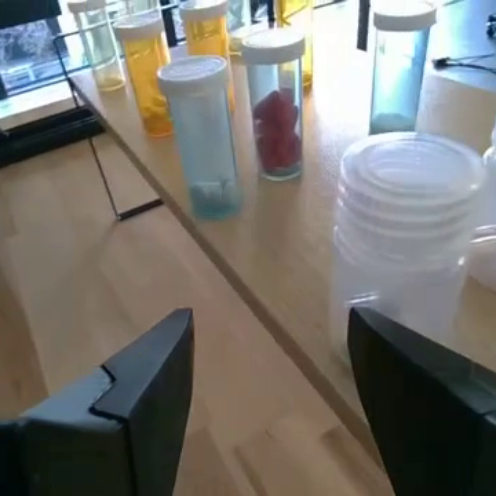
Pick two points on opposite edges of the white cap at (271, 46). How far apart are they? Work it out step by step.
Actual size ≈ 2.4 cm
Opposite edges: (243, 46), (303, 46)
Size in the image = 303 − 243 = 60 px
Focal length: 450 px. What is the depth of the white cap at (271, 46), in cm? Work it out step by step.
Depth = focal length × actual size ÷ size in the image = 450 × 2.4 ÷ 60 = 18.0 cm
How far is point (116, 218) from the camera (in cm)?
46.1
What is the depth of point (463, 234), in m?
0.106
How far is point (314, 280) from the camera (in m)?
0.159
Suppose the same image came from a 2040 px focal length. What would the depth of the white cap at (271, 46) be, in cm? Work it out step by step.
Depth = focal length × actual size ÷ size in the image = 2040 × 2.4 ÷ 60 = 81.6 cm
